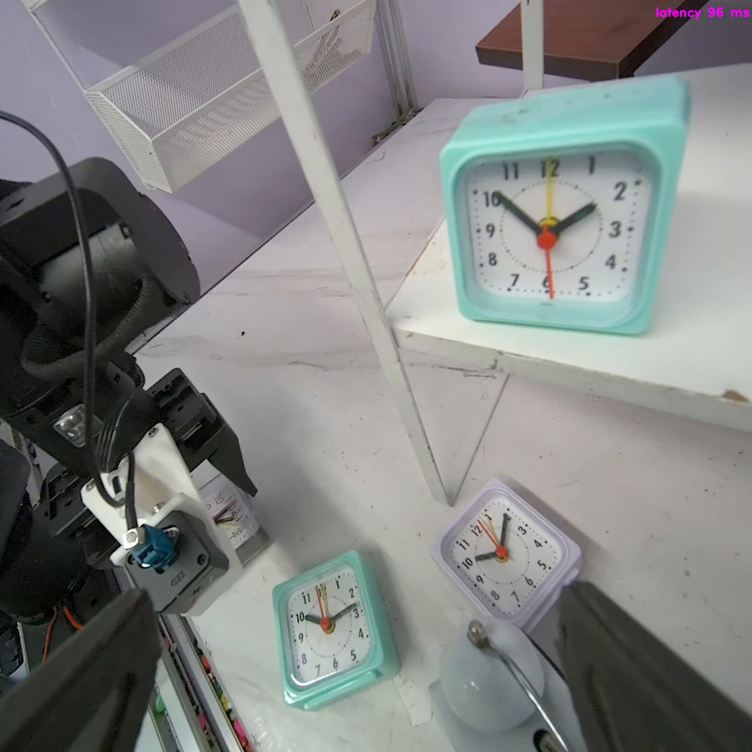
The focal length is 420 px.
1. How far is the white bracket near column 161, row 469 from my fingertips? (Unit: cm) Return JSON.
{"value_cm": 17}
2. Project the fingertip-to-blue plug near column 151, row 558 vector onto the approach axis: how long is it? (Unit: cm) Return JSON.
{"value_cm": 7}
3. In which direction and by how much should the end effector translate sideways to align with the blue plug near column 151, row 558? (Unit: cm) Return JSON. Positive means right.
{"right_cm": -9}
